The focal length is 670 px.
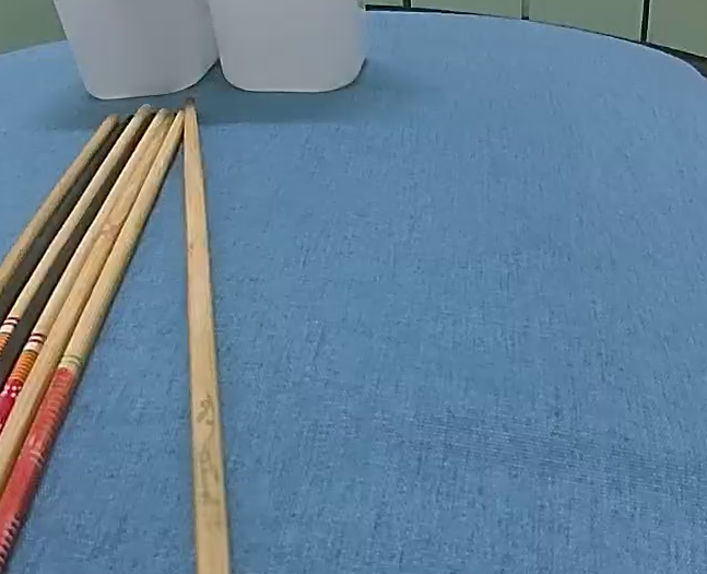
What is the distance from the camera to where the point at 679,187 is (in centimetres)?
23.9

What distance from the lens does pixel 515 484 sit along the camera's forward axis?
0.450ft

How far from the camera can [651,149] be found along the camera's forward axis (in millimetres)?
263

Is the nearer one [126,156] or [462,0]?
[126,156]

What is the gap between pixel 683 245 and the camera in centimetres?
20.8

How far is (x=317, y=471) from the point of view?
0.459 ft

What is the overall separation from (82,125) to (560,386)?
0.244 meters

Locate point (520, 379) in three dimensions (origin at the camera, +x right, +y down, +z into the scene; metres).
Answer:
(0.041, 0.021, 0.161)

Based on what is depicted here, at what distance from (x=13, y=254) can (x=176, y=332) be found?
0.075 meters

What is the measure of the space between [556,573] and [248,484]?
0.222 feet

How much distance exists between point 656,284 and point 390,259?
0.082 metres

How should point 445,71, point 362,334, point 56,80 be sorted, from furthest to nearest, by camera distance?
point 56,80
point 445,71
point 362,334

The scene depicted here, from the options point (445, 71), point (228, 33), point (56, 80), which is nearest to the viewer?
point (228, 33)

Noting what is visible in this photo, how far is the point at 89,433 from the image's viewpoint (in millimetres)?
149

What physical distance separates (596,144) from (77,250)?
0.203 meters

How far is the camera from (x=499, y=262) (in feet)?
0.647

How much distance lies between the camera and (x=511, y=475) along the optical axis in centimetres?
13.9

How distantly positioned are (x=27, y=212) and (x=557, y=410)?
0.652ft

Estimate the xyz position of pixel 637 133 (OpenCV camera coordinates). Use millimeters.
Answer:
(126, -72, 273)

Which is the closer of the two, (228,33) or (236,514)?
(236,514)

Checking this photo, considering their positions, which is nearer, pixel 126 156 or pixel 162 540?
pixel 162 540

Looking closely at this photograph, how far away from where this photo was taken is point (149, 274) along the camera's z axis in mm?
197

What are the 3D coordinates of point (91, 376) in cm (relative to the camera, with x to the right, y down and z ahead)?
(-6.8, 2.2, 16.4)
